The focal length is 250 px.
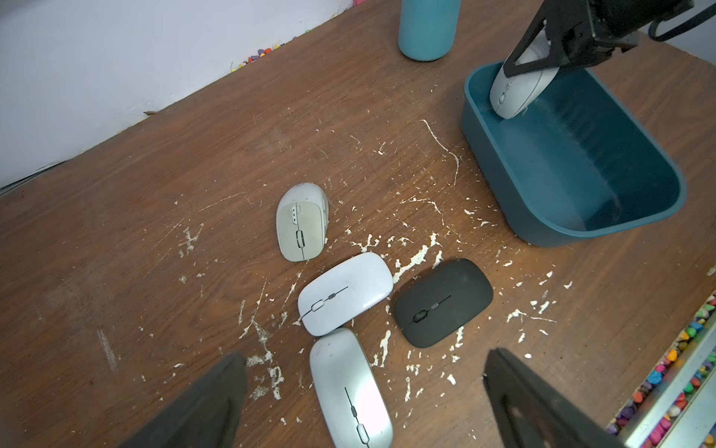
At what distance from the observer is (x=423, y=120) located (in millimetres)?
395

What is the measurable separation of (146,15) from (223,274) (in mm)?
406

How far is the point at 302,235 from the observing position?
30.1 cm

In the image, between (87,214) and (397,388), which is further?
(87,214)

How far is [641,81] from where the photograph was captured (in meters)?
0.39

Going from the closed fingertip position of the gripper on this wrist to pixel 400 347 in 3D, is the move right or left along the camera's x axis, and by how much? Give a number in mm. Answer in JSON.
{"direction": "right", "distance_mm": 44}

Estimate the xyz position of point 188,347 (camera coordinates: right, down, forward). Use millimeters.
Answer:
(-197, 136, 287)

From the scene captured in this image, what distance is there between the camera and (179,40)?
1.426ft

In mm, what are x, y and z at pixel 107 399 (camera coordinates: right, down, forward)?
(-275, 182, 272)

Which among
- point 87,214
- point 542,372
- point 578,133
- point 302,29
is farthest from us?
point 302,29

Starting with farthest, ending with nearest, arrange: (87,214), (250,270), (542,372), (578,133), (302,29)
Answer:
(302,29) → (87,214) → (578,133) → (250,270) → (542,372)

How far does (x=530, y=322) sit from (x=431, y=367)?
11.7 centimetres

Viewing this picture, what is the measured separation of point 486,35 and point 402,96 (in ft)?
0.70

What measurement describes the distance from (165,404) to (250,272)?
148 millimetres

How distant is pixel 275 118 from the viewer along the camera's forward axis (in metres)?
0.42

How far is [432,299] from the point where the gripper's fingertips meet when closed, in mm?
190

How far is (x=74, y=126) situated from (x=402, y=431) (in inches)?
25.72

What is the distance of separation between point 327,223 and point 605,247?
1.095ft

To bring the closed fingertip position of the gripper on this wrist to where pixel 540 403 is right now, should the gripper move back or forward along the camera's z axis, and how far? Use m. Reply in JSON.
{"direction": "back", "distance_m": 0.033}

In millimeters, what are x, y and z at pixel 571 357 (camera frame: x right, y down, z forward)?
(214, 130, 254)

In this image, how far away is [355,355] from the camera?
252 mm

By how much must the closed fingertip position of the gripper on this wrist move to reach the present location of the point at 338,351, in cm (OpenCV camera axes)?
(-2.3, 7.5, 16.0)

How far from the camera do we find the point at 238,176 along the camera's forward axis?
381 millimetres

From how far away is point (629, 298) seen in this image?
10.71 inches

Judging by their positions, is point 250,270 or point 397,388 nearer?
point 397,388

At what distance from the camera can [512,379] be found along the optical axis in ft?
0.24
